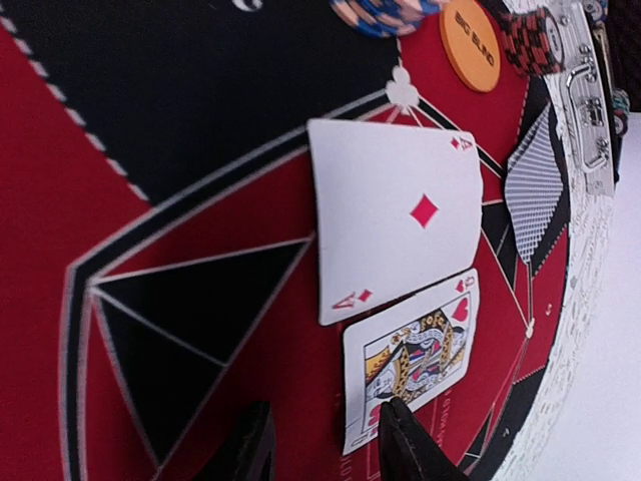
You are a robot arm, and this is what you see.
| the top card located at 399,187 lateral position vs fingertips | 2.4cm right |
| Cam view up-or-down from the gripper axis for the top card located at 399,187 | Up |
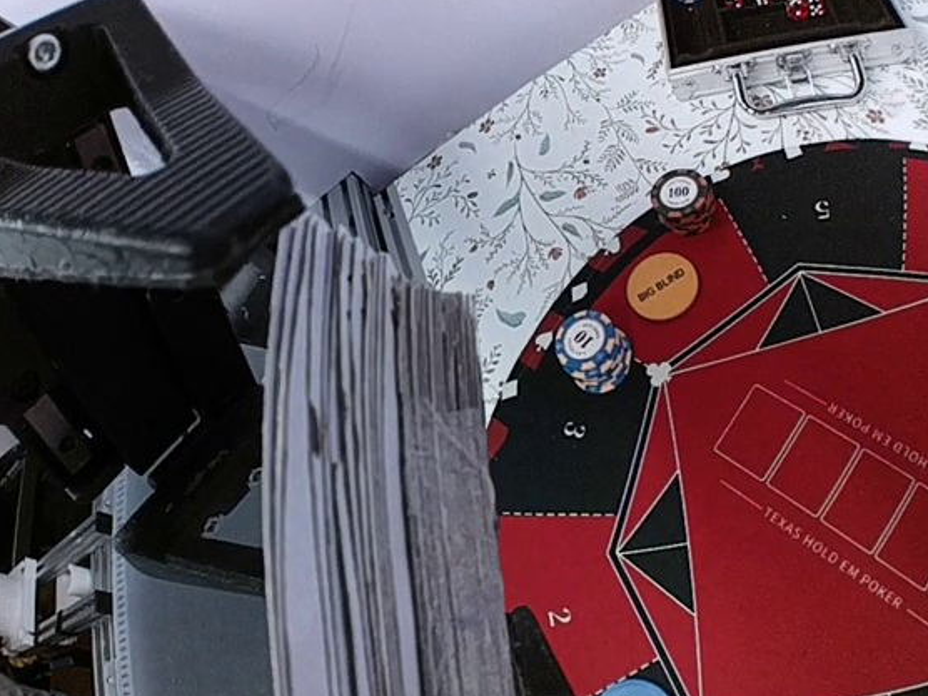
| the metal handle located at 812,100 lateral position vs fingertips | 26.3cm right |
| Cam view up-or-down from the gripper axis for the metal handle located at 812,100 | Up |
